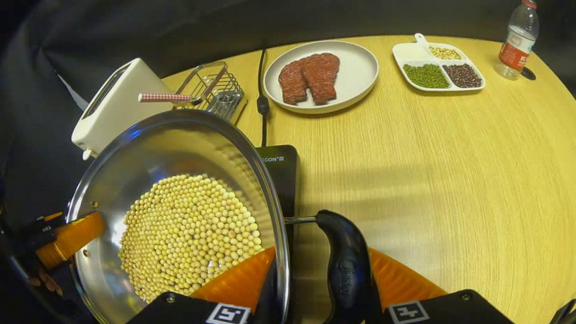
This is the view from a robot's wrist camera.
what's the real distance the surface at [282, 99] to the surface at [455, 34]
469 mm
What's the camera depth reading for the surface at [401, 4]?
321 mm
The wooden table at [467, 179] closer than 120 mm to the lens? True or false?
False
